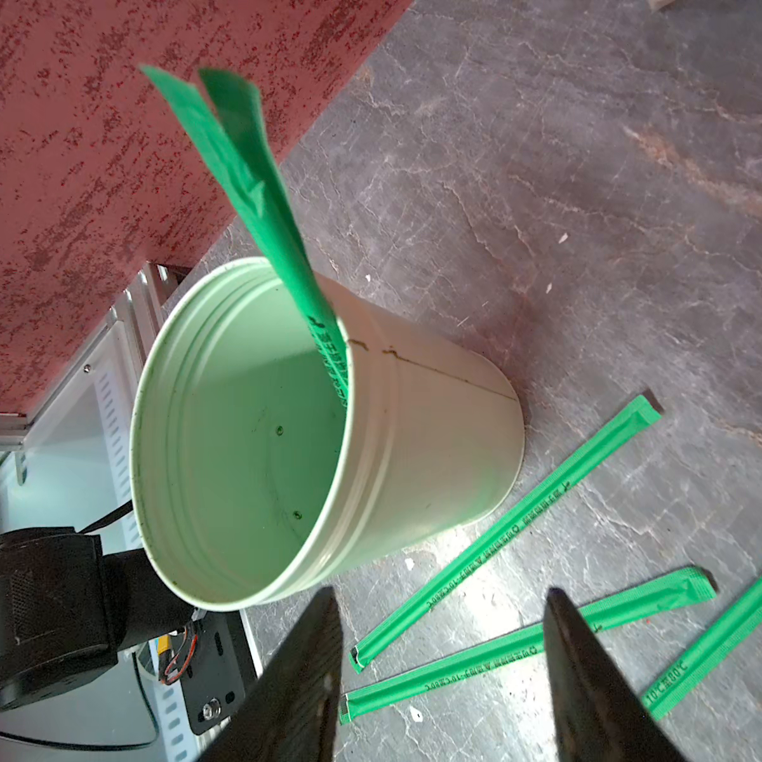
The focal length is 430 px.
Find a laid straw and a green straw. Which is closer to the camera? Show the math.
Laid straw: at (229, 138), depth ≈ 7.8 cm
Green straw: at (639, 414), depth ≈ 22.0 cm
Depths: 7.8 < 22.0
Closer to the camera: laid straw
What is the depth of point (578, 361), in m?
0.24
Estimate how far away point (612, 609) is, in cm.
21.4
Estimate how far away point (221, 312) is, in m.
0.17
